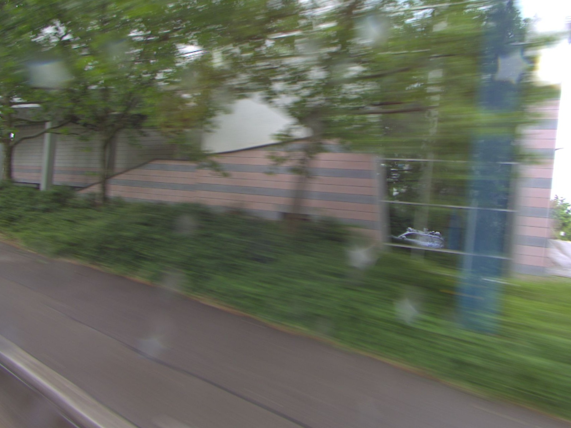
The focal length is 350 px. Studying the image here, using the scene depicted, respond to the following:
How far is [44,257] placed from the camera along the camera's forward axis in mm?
7012

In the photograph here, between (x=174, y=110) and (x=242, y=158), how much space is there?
7847 millimetres

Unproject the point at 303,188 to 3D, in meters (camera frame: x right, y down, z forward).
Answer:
(0.34, -0.46, 6.48)

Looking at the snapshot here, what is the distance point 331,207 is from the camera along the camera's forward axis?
1135 cm

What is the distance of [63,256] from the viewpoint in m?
7.05

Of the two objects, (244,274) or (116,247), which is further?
(116,247)

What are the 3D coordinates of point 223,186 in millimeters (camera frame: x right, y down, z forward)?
(-2264, -968, 12957)

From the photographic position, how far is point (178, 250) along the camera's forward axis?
19.8 ft

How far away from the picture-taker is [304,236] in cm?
682

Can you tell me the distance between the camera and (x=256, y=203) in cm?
1239

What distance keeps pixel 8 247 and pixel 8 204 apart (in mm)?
2681

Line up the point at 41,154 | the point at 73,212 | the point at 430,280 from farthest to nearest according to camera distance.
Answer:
the point at 41,154, the point at 73,212, the point at 430,280

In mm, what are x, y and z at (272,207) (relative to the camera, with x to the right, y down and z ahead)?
(-459, -202, 12171)

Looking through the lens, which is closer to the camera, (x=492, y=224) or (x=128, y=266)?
(x=492, y=224)

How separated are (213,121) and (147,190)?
10.7 meters

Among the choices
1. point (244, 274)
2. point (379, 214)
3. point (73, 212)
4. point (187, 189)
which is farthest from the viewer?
point (187, 189)

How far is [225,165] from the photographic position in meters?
13.0

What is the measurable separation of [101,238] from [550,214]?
10.7 m

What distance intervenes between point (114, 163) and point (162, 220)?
15418 millimetres

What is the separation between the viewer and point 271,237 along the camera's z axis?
6.32 m

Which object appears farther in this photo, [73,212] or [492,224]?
[73,212]

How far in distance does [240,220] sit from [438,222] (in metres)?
6.39

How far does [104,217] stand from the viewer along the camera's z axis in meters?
7.35
